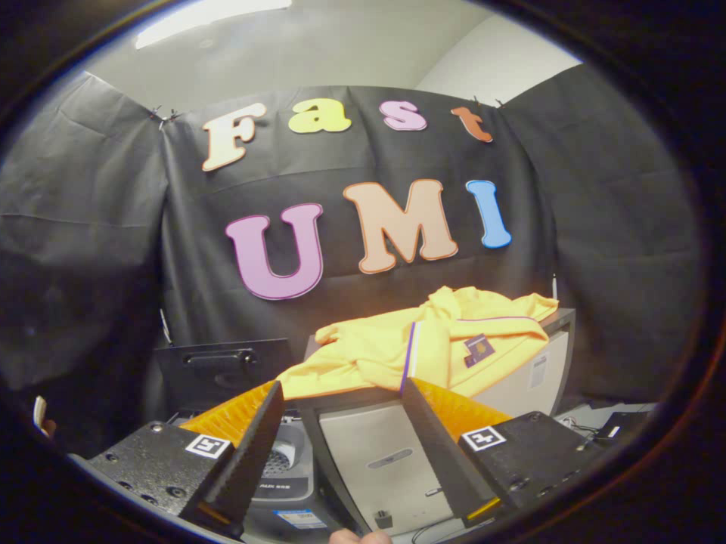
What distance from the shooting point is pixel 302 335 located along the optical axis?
69.7 centimetres

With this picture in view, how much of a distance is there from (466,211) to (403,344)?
0.716m

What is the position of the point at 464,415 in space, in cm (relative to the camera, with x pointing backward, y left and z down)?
(-8.8, -4.8, 7.4)

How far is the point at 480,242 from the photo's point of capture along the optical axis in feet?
2.638

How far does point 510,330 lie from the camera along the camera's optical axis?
23.1 cm

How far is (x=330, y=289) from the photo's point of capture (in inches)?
27.83

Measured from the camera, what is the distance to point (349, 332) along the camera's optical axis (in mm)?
310

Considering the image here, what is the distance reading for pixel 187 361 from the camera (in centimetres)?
41.6

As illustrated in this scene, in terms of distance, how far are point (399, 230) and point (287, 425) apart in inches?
26.15

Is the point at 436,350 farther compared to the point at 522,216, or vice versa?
the point at 522,216

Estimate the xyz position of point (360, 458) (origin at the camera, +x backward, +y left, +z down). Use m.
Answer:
(-0.193, -0.002, 0.229)

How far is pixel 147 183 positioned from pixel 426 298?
97.1cm

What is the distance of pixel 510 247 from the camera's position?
0.843m

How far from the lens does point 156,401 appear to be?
0.387 meters

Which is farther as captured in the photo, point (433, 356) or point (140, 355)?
point (140, 355)

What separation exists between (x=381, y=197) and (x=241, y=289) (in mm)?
527

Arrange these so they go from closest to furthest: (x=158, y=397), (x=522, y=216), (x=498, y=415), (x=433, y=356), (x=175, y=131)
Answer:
(x=498, y=415) < (x=433, y=356) < (x=158, y=397) < (x=175, y=131) < (x=522, y=216)

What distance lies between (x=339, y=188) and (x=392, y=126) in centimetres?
41.1

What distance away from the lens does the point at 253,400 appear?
0.105m

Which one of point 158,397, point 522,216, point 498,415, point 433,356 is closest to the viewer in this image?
point 498,415

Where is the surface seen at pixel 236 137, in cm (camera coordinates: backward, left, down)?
(-66.3, 42.9, -54.9)

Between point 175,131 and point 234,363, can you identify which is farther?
point 175,131

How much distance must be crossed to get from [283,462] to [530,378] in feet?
1.729
